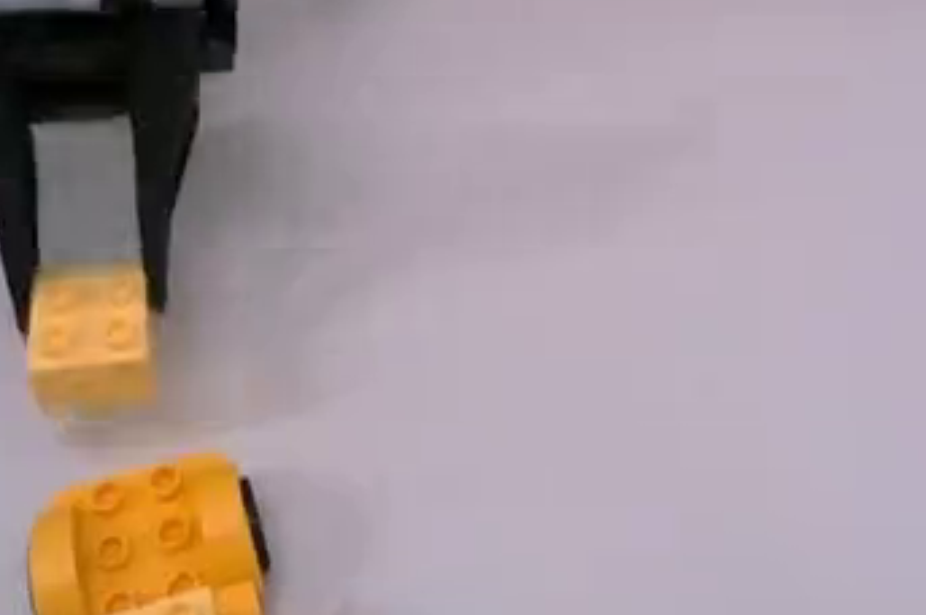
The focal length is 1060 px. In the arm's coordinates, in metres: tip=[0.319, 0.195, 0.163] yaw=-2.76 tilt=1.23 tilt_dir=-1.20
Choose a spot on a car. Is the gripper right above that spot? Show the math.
Car: pixel (144, 532)
Going straight down, the gripper lands: below the image
Error right in the image ≈ -0.083 m
Error up in the image ≈ 0.088 m
Image right, in the arm's axes = (cos(yaw), sin(yaw)) = (cos(-2.76), sin(-2.76)) = (-0.928, -0.372)
Image up, in the arm's axes = (-sin(yaw), cos(yaw)) = (0.372, -0.928)
Move = error right × image right + error up × image up = -0.083 × (-0.928, -0.372) + 0.088 × (0.372, -0.928) = (0.110, -0.051) m
Target = tip + move = (0.319, 0.195) + (0.110, -0.051) = (0.429, 0.144) m
Distance to move = √(0.110² + (-0.051)²) = 0.121 m
Lined up (within 0.02 m)? 0.121 ≥ 0.02, so no
